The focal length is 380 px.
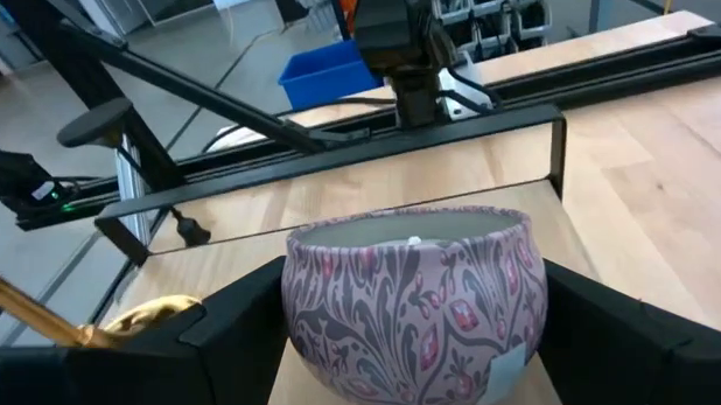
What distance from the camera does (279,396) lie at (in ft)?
0.384

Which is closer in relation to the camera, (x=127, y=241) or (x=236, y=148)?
(x=127, y=241)

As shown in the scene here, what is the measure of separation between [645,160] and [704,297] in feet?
0.477

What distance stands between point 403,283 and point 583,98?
44.8 cm

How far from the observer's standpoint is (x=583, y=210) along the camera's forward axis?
1.043ft

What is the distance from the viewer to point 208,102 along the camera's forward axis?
45.0cm

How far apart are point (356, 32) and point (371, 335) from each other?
376 millimetres

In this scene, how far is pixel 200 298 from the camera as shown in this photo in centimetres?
16.0

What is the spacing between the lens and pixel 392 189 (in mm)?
414

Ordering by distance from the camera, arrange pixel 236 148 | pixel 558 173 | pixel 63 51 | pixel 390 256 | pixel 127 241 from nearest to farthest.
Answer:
pixel 390 256, pixel 558 173, pixel 127 241, pixel 63 51, pixel 236 148

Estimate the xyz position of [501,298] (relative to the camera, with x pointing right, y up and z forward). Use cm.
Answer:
(2.7, -1.8, 7.2)

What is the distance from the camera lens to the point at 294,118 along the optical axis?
2.024ft

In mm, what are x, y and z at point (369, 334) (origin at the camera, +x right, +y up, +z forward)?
(2, -25, 71)

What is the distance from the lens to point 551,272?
8.8cm

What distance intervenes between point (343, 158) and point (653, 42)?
479 mm

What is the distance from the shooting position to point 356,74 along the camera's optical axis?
1.969m

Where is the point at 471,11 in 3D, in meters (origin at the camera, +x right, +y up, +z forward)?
(0.524, 0.898, 1.760)

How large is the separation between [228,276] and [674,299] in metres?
0.278

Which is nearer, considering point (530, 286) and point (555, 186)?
point (530, 286)

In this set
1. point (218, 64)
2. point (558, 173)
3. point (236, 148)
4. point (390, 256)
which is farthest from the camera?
point (218, 64)

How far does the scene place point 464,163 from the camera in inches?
16.14

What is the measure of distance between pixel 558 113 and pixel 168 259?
0.620 ft

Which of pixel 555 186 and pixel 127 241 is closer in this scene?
pixel 555 186
